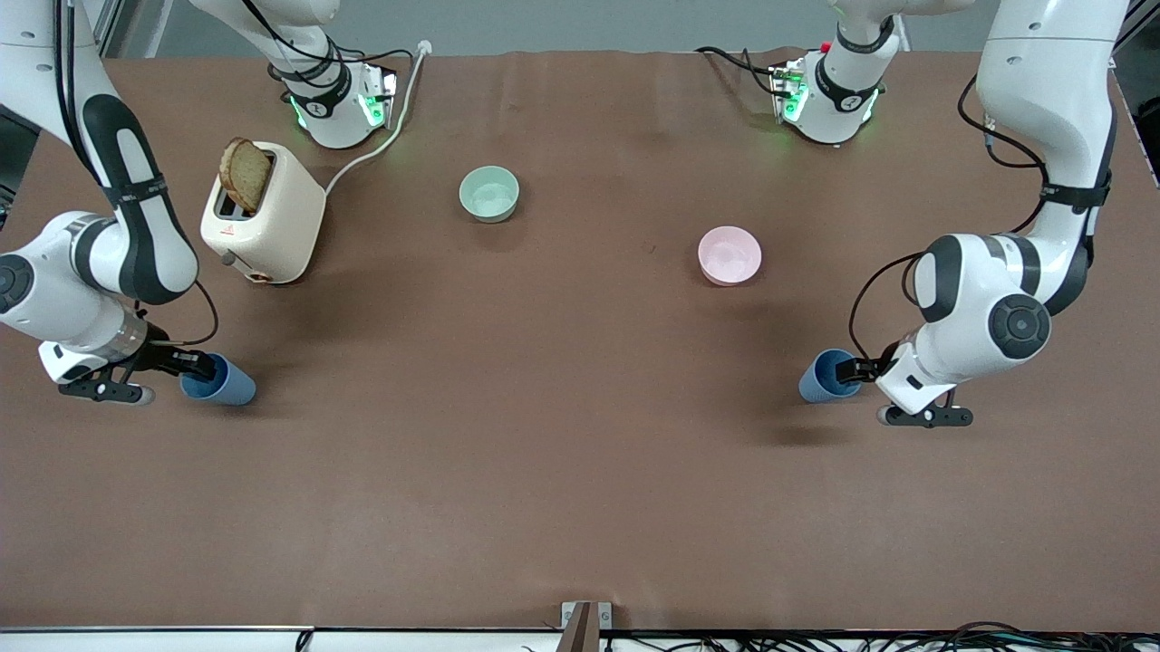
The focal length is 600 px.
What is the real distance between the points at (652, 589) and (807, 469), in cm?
33.7
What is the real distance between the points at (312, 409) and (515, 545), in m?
0.451
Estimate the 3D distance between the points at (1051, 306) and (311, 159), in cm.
132.9
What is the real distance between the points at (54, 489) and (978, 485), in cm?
160.8
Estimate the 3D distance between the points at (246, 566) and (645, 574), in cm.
66.8
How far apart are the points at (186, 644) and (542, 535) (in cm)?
60.0
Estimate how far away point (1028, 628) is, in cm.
94.1
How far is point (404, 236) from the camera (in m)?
1.223
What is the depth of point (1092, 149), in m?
0.640
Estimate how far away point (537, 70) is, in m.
1.360
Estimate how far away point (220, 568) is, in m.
1.005
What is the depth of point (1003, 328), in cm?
64.0
